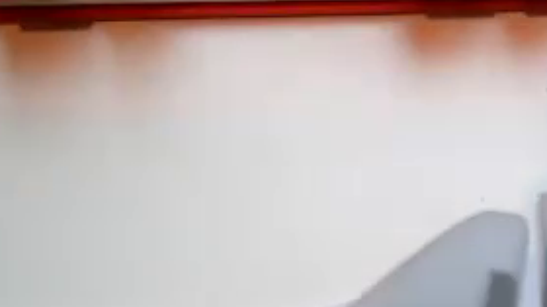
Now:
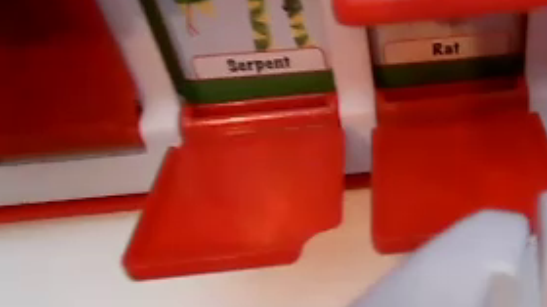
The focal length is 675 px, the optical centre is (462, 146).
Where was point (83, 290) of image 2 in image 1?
[313, 62]
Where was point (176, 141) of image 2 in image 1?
out of view
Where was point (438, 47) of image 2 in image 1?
out of view
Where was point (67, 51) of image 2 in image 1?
out of view
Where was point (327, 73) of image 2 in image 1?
out of view
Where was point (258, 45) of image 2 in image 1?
out of view
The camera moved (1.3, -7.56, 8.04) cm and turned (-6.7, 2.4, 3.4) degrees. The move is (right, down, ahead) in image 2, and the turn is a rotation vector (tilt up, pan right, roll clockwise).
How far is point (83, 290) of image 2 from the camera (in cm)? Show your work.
In image 1: (313, 62)
Lens distortion: small
Without the rotation = (313, 62) rotated by (6.7, -2.4, -3.4) degrees = (272, -11)
Shift in y = -11 - 290 = -301 px
Pixels from centre = -11 - 146 = -157 px
Depth = (focal length * move down - pixels from centre * move ahead) / shift = (675 * (-7.56) - (-157) * 8.04) / (-301) = (-5103 - (-1262.28)) / (-301) = -3840.72 / (-301) = 12.8 cm
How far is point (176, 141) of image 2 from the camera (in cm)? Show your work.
In image 1: out of view, so can't triangulate
Depth by eye: about 11.0 cm
